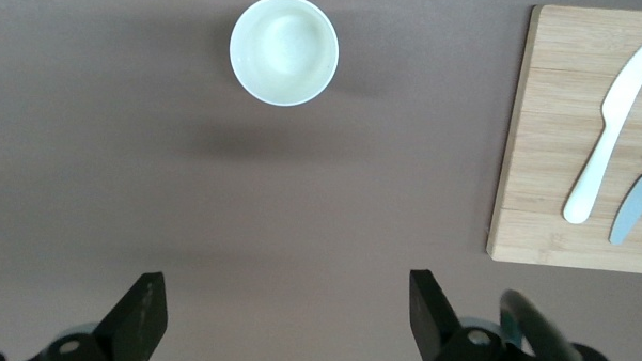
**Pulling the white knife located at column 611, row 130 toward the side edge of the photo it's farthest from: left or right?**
left

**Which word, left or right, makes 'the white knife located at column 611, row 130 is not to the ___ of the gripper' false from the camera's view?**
right

